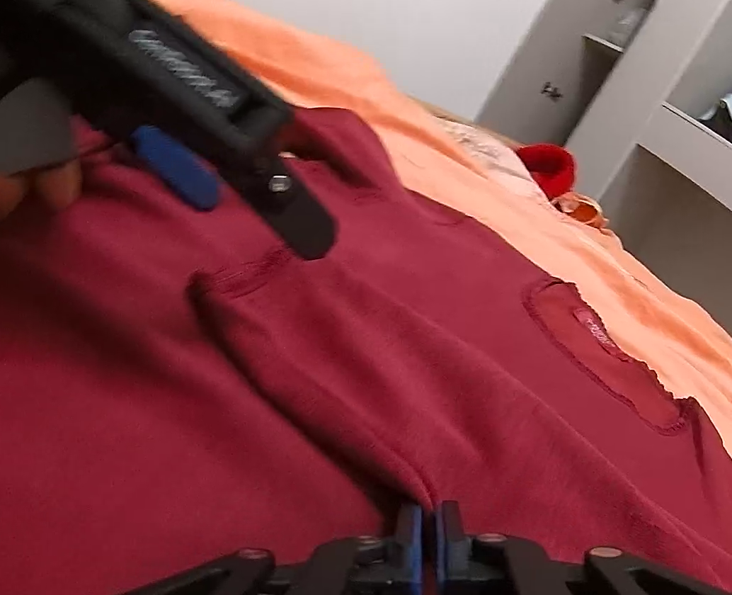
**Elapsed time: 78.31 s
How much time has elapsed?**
The elapsed time is 78.31 s.

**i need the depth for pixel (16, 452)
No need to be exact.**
I'd estimate 12 centimeters.

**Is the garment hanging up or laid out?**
The garment is laid out flat, with some wrinkles.

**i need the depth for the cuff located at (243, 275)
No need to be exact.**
23 centimeters from the camera.

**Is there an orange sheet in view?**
Yes, there is.

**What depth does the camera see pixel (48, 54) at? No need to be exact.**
13 centimeters from the camera.

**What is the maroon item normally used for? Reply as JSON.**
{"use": "wearing as clothing"}

